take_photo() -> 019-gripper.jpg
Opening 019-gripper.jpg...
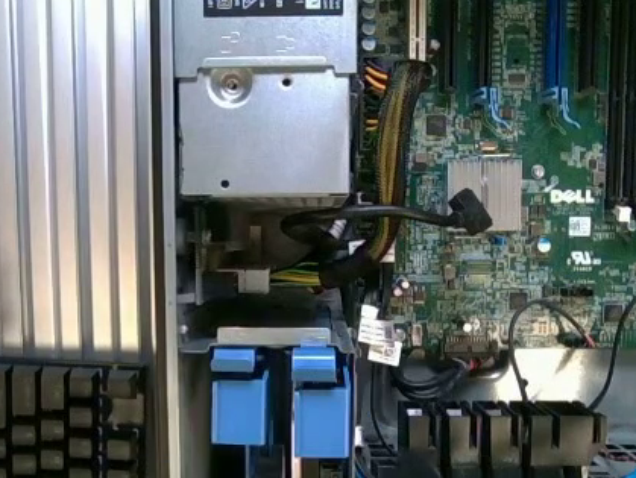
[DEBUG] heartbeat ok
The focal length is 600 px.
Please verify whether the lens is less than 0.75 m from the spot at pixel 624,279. Yep.
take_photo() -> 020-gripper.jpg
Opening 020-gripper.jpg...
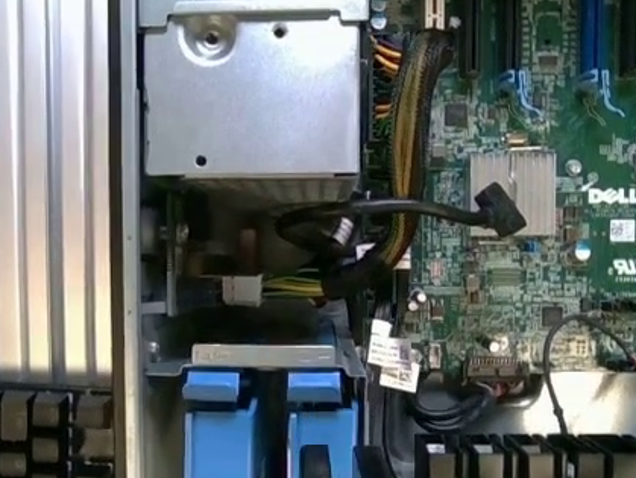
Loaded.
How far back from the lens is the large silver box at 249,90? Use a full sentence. In camera coordinates, the large silver box at 249,90 has a depth of 0.177 m.
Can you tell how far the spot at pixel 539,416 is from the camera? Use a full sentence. From the lens, the spot at pixel 539,416 is about 0.327 m away.
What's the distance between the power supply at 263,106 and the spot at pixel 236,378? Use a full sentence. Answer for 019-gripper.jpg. The distance from the power supply at 263,106 to the spot at pixel 236,378 is 0.105 m.
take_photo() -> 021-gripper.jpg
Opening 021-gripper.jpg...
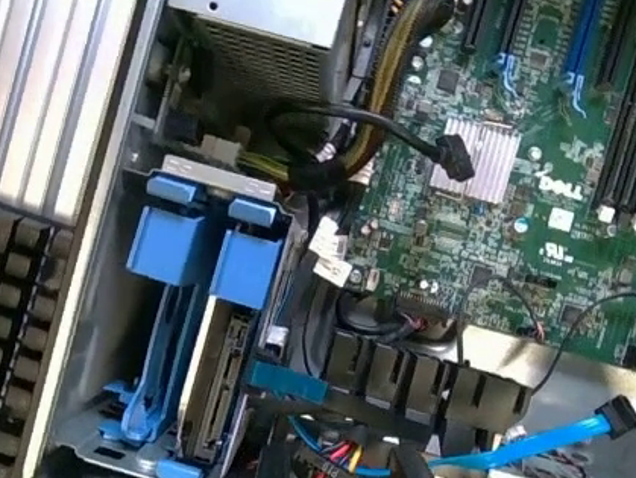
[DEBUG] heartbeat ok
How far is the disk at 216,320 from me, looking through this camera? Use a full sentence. The camera is separated from the disk at 216,320 by 0.232 m.
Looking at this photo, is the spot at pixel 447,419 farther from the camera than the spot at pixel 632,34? Nope.
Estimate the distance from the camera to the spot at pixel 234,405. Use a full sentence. Seen from the camera, the spot at pixel 234,405 lies at a depth of 0.234 m.
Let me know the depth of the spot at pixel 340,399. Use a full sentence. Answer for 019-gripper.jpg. From where the picture was taken, the spot at pixel 340,399 is about 0.233 m away.
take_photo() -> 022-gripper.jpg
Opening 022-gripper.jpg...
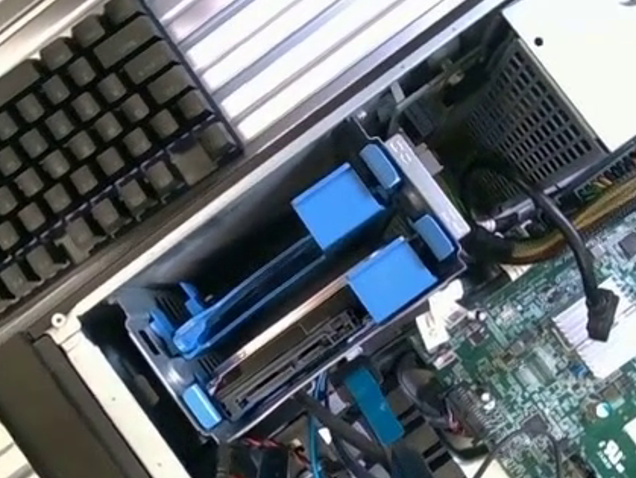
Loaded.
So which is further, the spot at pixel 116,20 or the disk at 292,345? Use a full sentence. Measured from the camera, the farther of the spot at pixel 116,20 and the disk at 292,345 is the spot at pixel 116,20.
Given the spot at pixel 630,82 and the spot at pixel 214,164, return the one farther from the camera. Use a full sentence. In this photo, of the spot at pixel 630,82 and the spot at pixel 214,164, the more distant one is the spot at pixel 214,164.
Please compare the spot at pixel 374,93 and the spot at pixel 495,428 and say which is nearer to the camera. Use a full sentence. Looking at the spot at pixel 374,93 and the spot at pixel 495,428, what sits nearer the lens is the spot at pixel 374,93.
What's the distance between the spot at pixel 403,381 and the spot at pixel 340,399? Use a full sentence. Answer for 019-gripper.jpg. As the crow flies, the spot at pixel 403,381 to the spot at pixel 340,399 is 0.141 m.
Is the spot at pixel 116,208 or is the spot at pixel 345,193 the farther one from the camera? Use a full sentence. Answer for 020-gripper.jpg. Seen from the camera, of the spot at pixel 116,208 and the spot at pixel 345,193 the further one is the spot at pixel 345,193.
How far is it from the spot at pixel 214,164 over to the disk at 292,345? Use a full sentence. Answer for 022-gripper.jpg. distance from the spot at pixel 214,164 to the disk at 292,345 is roughly 0.173 m
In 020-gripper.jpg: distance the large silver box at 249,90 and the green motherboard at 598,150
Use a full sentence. The large silver box at 249,90 and the green motherboard at 598,150 are 0.222 m apart.
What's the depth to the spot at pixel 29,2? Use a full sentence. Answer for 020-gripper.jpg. Relative to the camera, the spot at pixel 29,2 sits at a depth of 0.352 m.
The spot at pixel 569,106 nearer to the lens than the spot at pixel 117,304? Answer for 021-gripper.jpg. Nope.
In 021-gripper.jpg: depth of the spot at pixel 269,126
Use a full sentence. The range from the camera to the spot at pixel 269,126 is 0.321 m.
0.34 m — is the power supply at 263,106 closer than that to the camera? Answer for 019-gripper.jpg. Yep.
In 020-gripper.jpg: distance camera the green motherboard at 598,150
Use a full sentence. The green motherboard at 598,150 appears at a camera distance of 0.323 m.
